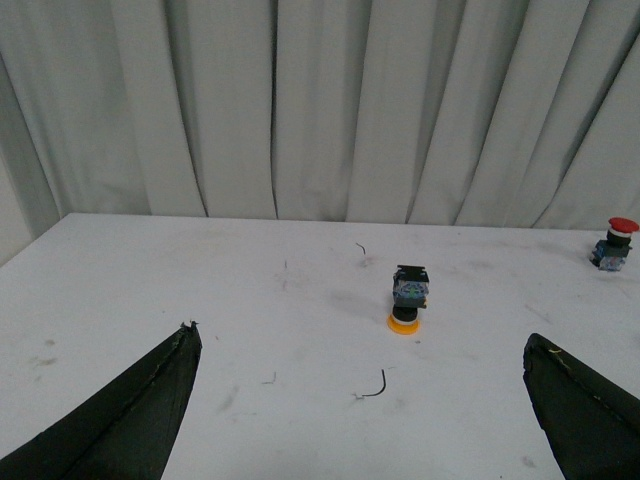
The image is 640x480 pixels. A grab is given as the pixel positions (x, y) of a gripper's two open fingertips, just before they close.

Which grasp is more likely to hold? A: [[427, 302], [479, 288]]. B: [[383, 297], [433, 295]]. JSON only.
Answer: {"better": "B", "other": "finger_hits_object"}

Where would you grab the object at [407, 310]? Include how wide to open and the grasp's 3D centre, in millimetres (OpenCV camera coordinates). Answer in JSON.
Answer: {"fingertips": [[376, 293], [438, 296]], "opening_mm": 72, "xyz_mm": [100, 57, 460]}

